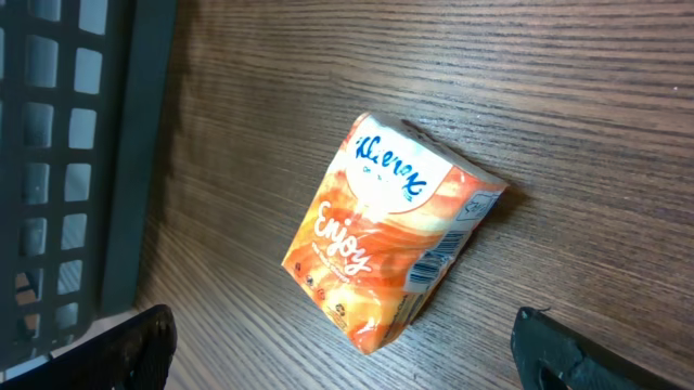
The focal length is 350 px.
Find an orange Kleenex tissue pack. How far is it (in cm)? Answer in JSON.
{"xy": [403, 200], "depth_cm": 10.8}
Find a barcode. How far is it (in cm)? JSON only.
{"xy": [449, 244], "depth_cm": 11.4}
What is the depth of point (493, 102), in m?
0.121
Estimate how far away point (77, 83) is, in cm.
20.9
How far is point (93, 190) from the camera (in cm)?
23.8
